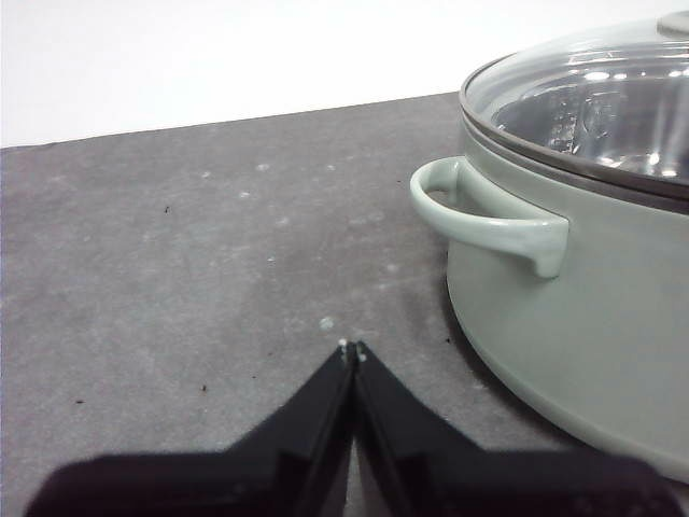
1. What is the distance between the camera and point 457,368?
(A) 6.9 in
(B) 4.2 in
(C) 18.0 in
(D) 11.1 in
(D) 11.1 in
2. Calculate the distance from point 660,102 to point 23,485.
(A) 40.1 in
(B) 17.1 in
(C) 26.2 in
(B) 17.1 in
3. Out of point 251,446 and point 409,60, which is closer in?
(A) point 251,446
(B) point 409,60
(A) point 251,446
